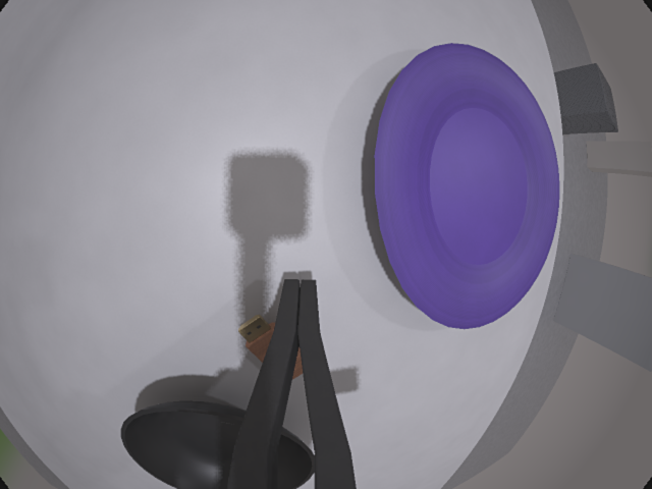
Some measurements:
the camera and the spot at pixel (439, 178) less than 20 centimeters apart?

yes

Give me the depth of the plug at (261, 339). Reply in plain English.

Around 11.3 centimeters.

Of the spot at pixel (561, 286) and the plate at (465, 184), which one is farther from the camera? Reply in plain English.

The more distant is the spot at pixel (561, 286).

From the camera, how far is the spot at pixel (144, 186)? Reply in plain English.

That's 9.4 centimeters.

